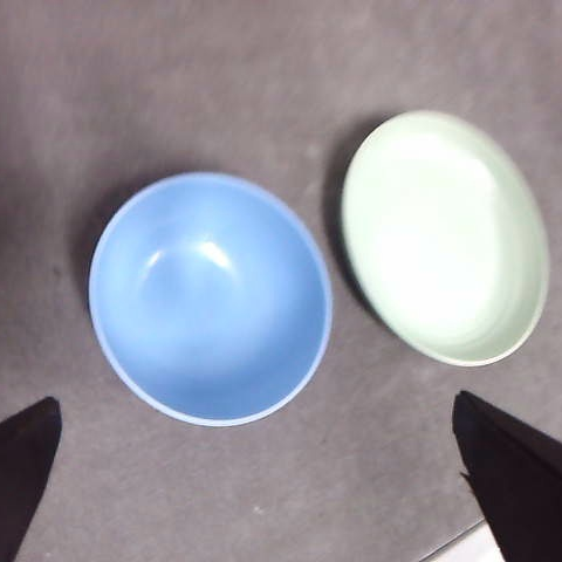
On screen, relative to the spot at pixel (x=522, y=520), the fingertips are higher.
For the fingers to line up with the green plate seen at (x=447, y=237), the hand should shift 15.2 cm to the right.
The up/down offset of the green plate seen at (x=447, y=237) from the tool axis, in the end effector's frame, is 4.6 cm down.
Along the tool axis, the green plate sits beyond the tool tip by 31.3 cm.
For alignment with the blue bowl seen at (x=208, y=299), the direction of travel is left.
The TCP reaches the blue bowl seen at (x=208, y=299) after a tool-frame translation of 3.3 cm to the left, 5.5 cm down and 20.2 cm forward.
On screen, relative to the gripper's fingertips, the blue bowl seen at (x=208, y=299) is higher.
